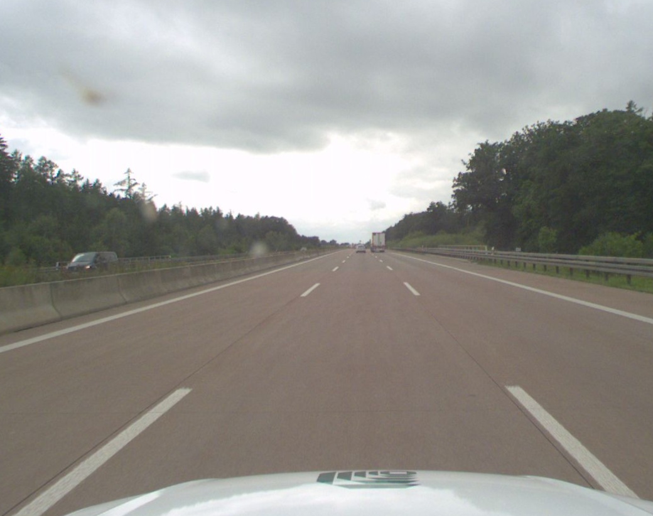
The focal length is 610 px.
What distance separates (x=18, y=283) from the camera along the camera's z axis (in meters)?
12.7

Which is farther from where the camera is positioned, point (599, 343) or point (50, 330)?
point (50, 330)

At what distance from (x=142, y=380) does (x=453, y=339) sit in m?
4.84

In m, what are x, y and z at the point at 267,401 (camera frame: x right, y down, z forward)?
(-0.56, 1.39, 6.07)

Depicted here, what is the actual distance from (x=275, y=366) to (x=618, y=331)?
5.95 m

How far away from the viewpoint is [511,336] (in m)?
9.81

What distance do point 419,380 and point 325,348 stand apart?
2424 millimetres

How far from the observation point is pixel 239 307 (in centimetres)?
1548

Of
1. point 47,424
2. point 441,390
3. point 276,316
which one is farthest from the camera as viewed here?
point 276,316

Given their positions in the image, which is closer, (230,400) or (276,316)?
(230,400)

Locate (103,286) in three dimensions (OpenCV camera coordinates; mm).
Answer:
(-5650, 712, 16001)

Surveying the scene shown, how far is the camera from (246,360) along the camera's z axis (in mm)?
8218

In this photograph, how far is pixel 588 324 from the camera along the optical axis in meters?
11.0

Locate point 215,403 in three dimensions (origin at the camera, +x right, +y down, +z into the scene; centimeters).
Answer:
(-105, 138, 597)

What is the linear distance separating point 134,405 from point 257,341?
12.8 ft

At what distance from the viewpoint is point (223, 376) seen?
7.28 metres

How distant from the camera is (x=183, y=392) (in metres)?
6.56

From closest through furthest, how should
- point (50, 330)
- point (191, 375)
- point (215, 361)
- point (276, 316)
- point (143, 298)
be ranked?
point (191, 375), point (215, 361), point (50, 330), point (276, 316), point (143, 298)

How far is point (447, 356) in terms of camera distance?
816 centimetres

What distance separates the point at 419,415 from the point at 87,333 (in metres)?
7.84

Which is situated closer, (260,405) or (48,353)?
(260,405)

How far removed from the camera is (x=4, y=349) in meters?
9.64

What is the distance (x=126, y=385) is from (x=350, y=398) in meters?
2.57
